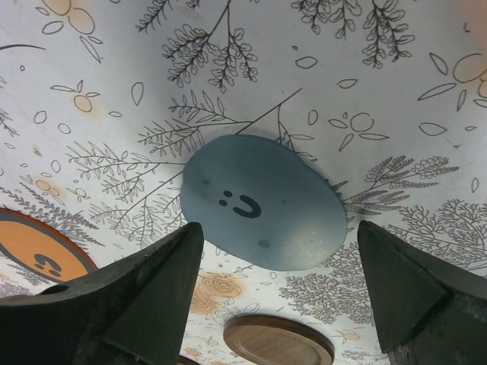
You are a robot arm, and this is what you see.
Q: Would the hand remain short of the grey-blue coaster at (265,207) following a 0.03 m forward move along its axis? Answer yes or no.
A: No.
